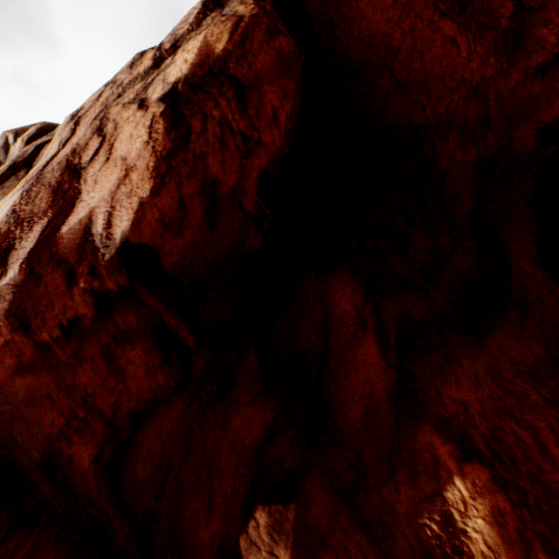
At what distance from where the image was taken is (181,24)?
4984mm

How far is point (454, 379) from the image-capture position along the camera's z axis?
97.3 inches

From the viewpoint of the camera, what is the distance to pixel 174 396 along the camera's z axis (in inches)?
128

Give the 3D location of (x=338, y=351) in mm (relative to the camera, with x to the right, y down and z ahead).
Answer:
(627, 766, 2973)

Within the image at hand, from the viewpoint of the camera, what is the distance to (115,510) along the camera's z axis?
10.2ft

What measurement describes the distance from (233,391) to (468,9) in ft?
20.8

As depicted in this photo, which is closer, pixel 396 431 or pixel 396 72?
pixel 396 431

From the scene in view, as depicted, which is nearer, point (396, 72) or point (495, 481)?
point (495, 481)

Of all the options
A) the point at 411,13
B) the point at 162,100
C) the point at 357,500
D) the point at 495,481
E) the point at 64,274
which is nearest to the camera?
the point at 495,481

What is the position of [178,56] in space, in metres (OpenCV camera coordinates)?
(-1.50, -3.31, 4.14)

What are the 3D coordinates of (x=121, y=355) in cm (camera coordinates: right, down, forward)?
(-171, 83, 304)

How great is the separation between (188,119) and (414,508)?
4.28m

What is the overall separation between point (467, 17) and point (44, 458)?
8.05m

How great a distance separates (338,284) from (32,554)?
14.9 ft

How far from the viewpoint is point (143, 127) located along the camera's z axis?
3350mm

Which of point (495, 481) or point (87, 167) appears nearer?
point (495, 481)

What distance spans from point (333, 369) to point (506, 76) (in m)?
4.80

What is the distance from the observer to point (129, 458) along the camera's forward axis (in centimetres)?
313

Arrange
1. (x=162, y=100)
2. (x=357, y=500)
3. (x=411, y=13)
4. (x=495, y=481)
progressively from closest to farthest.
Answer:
(x=495, y=481) < (x=357, y=500) < (x=162, y=100) < (x=411, y=13)

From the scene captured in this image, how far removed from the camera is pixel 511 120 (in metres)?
3.80

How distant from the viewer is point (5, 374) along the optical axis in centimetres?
294

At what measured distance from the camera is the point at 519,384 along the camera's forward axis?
8.50 ft

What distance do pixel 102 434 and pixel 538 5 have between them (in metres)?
8.12
